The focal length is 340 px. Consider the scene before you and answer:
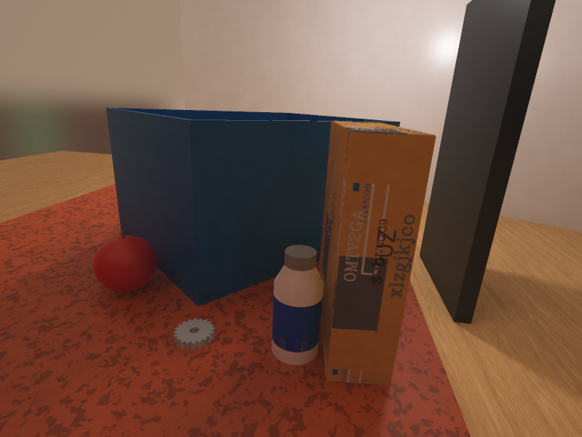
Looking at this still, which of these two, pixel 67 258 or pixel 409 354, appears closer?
pixel 409 354

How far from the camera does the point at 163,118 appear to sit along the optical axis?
1.279 feet

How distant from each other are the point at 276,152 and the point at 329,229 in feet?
0.448

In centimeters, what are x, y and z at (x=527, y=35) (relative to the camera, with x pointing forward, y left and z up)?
(118.2, -83.2, 64.3)

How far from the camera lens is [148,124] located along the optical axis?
0.426 meters

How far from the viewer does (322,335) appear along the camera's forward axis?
0.361m

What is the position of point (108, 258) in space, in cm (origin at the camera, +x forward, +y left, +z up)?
(40.2, 21.9, -4.7)

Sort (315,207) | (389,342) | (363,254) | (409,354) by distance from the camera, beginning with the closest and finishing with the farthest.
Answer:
(363,254)
(389,342)
(409,354)
(315,207)

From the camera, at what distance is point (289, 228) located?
0.483m

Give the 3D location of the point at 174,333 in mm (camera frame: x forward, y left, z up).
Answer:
(353, 122, -120)

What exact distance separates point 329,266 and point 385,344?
87mm

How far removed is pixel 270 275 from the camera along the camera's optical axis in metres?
0.485

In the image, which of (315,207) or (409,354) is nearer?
(409,354)

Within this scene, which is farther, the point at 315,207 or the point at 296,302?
the point at 315,207

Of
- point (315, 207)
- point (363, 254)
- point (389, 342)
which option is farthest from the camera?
point (315, 207)

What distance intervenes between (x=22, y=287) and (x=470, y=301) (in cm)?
161.7

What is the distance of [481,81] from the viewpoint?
1496 mm

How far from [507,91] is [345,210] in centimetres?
134.2

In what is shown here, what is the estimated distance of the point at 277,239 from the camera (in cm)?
47.4

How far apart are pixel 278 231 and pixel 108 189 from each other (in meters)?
0.651

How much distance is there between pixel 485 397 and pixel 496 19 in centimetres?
148.1

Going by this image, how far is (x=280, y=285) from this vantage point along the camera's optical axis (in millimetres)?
313

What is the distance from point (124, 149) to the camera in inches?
20.48
